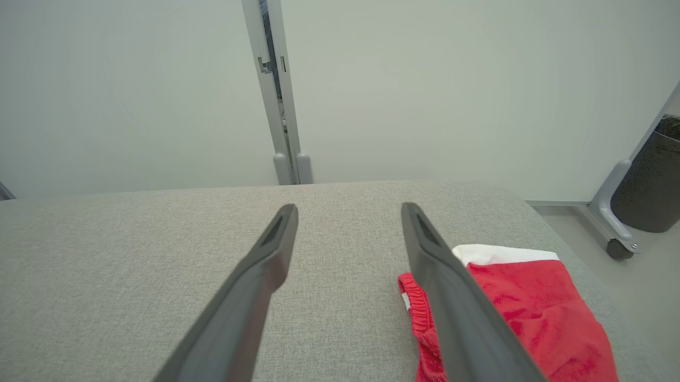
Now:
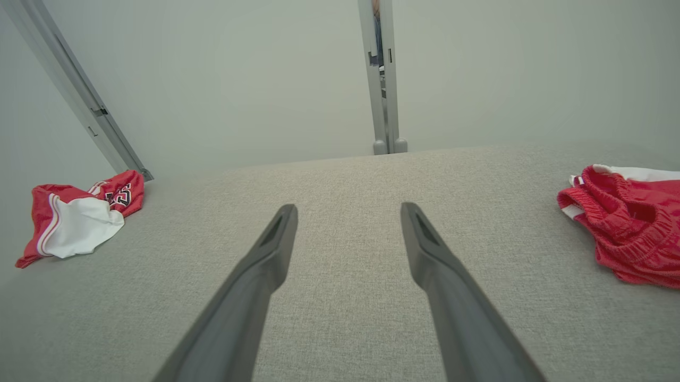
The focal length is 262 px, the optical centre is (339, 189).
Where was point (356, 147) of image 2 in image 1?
[255, 159]
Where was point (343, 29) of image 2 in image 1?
[227, 28]
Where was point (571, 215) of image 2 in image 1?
[407, 305]
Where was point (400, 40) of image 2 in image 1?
[293, 48]
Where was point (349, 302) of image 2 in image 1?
out of view
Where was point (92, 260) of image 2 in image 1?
out of view
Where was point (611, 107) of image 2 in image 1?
[498, 134]
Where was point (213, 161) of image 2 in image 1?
[81, 169]
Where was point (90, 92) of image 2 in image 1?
out of view
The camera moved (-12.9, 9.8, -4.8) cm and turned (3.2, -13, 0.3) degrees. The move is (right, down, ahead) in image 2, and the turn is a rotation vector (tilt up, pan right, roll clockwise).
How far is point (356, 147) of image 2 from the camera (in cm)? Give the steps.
Match in image 1: (255, 159)
Lens distortion: small
Corrected for the turn = (255, 159) rotated by (-3.2, 13, -0.3) degrees = (317, 175)
Shift in x = 317 - 356 = -39 px
Pixels from centre = 317 - 339 = -22 px
Depth = (focal length * move right - pixels from centre * move ahead) / shift = (262 * (-12.9) - (-22) * (-4.8)) / (-39) = (-3379.8 - 105.6) / (-39) = -3485.4 / (-39) = 89.4 cm
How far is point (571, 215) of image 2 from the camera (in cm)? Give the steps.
Match in image 1: (407, 305)
Lens distortion: too large to triangulate
Depth by eye ≈ 27.4 cm
